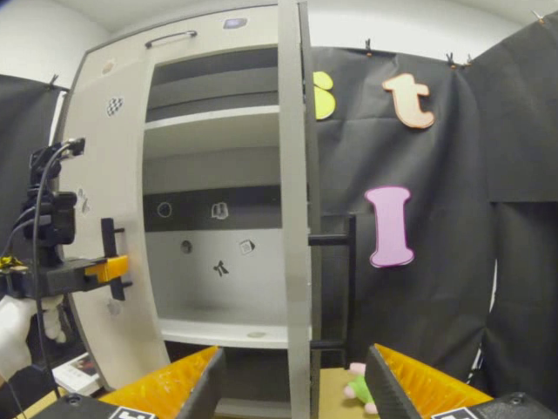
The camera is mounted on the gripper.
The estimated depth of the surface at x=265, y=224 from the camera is 29.8 inches.
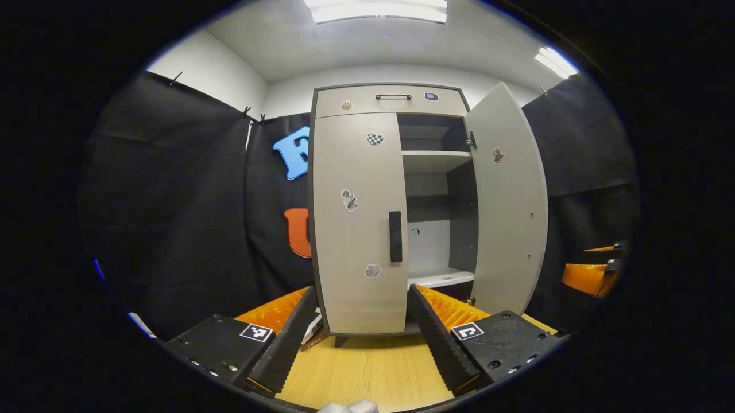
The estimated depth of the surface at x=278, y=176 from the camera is 36.6 inches.
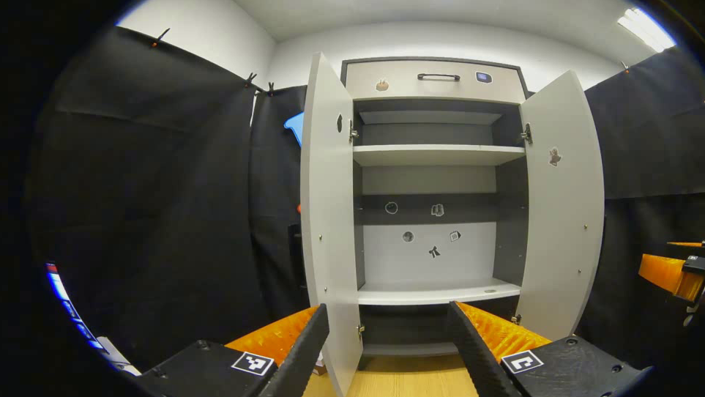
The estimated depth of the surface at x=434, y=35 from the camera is 49.4 inches.
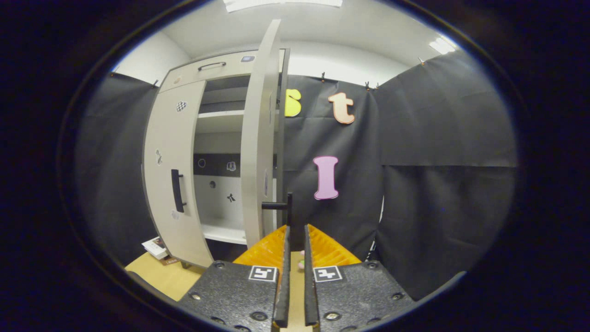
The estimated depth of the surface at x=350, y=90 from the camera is 38.0 inches.
